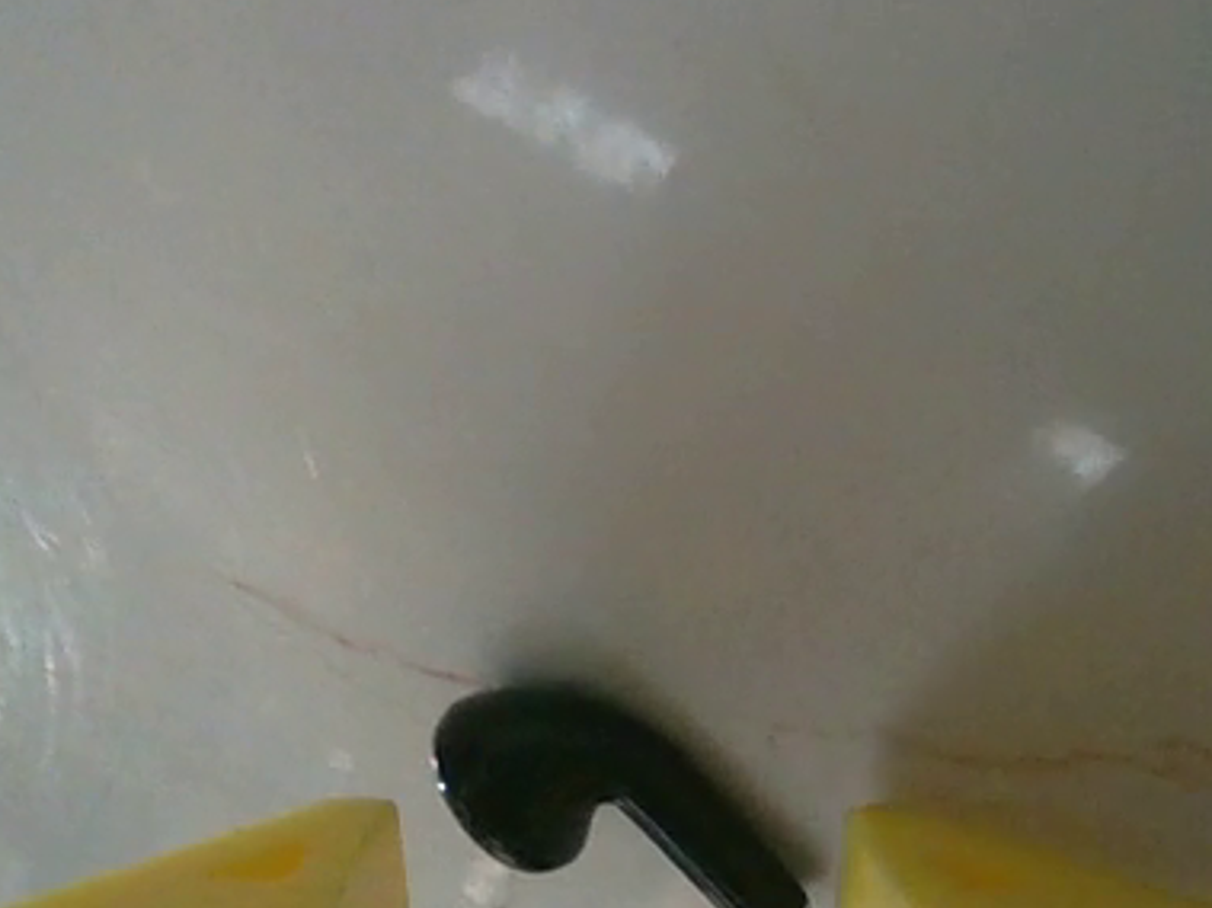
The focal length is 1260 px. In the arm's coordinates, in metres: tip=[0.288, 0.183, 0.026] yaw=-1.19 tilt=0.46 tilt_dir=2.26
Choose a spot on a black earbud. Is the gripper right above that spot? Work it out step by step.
Black earbud: pixel (529, 759)
Spot straight below the gripper: (653, 803)
Gap right in the image ~ -0.010 m
Gap up in the image ~ 0.003 m
Image right, in the arm's axes = (cos(yaw), sin(yaw)) = (cos(-1.19), sin(-1.19)) = (0.372, -0.928)
Image up, in the arm's axes = (-sin(yaw), cos(yaw)) = (0.928, 0.372)
Move = gap right * image right + gap up * image up = -0.010 * (0.372, -0.928) + 0.003 * (0.928, 0.372) = (-0.001, 0.010) m
Goal = tip + move = (0.288, 0.183) + (-0.001, 0.010) = (0.287, 0.193) m
Distance to move = sqrt((-0.001)**2 + 0.010**2) = 0.010 m
Lined up (within 0.02 m)? 0.010 < 0.02, so yes
